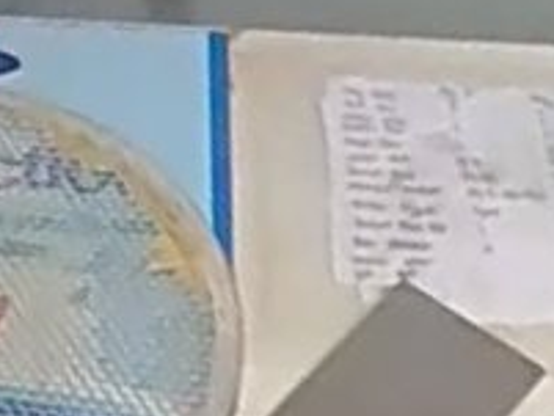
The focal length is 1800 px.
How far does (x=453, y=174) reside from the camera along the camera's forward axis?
85.2 centimetres

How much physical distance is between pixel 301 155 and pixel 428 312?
151mm

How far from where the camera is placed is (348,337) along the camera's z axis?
2.473 ft

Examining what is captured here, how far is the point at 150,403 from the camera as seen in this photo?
2.381 ft

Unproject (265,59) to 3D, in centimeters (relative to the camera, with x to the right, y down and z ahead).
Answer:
(-0.6, -7.4, 90.2)

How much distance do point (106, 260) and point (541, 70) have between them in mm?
258

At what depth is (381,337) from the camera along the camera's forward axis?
0.760 m

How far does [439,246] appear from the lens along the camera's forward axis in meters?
0.815

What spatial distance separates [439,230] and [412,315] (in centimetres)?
5.8

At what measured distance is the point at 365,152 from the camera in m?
0.850

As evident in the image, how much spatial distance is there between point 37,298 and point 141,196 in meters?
0.081

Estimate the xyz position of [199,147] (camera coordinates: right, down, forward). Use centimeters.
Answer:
(-3.9, -3.1, 91.4)

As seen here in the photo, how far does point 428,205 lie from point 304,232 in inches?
4.03

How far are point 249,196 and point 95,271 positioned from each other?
0.158 m

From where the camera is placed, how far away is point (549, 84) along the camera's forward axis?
0.902m

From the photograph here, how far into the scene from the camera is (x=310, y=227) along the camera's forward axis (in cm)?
91.8

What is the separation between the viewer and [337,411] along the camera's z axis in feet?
2.381

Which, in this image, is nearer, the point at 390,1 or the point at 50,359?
the point at 50,359

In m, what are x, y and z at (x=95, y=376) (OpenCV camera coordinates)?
(-0.075, 0.069, 0.735)
